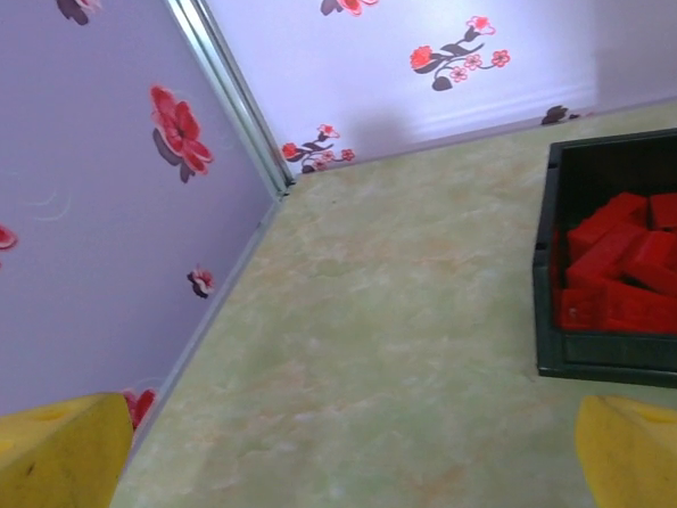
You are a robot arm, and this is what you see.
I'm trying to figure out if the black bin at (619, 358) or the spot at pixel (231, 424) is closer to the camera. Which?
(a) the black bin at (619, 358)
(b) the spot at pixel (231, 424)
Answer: (a) the black bin at (619, 358)
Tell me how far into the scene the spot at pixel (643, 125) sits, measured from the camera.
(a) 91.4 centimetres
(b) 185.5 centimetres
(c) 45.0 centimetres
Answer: (c) 45.0 centimetres
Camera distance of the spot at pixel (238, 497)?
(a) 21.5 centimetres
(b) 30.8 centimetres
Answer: (b) 30.8 centimetres
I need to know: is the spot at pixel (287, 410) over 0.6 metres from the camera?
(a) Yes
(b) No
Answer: (b) No
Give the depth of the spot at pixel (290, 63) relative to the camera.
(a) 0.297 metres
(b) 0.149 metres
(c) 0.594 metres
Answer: (c) 0.594 metres
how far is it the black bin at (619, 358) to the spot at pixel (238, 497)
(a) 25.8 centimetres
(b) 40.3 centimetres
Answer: (a) 25.8 centimetres
